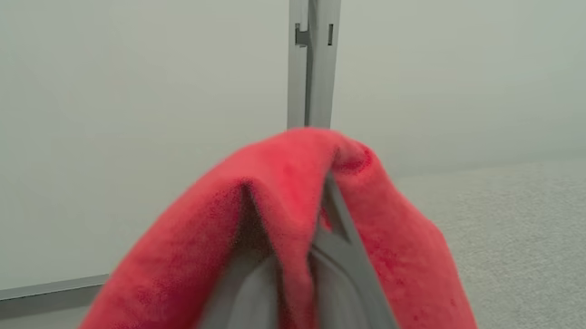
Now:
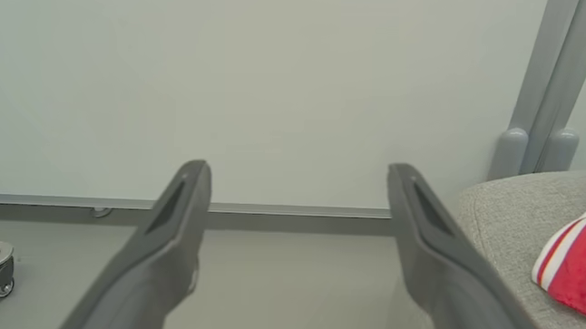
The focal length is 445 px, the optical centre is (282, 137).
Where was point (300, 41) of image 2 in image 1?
[102, 124]
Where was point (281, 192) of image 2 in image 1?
[107, 260]
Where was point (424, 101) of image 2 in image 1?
[216, 160]
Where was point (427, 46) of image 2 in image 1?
[208, 118]
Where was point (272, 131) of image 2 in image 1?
[89, 205]
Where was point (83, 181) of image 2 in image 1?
out of view
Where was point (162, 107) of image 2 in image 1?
out of view
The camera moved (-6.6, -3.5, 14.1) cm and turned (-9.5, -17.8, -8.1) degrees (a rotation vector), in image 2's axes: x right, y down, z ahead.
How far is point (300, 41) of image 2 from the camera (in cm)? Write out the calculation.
In image 1: (102, 124)
Lens distortion: small
Without the rotation = (102, 124) rotated by (9.5, 17.8, 8.1) degrees = (255, 38)
Disparity in x = 255 - 300 = -45 px
Pixels from centre = 255 - 282 = -27 px
Depth = (focal length · move right - pixels from centre · move ahead) / disparity = (445 · (-6.6) - (-27) · 14.1) / (-45) = (-2937 - (-380.7)) / (-45) = -2556.3 / (-45) = 56.8 cm
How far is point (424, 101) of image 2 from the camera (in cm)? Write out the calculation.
In image 1: (216, 160)
Lens distortion: small
Without the rotation = (216, 160) rotated by (9.5, 17.8, 8.1) degrees = (358, 86)
Disparity in x = 358 - 424 = -66 px
Pixels from centre = 358 - 282 = 76 px
Depth = (focal length · move right - pixels from centre · move ahead) / disparity = (445 · (-6.6) - 76 · 14.1) / (-66) = (-2937 - 1071.6) / (-66) = -4008.6 / (-66) = 60.7 cm
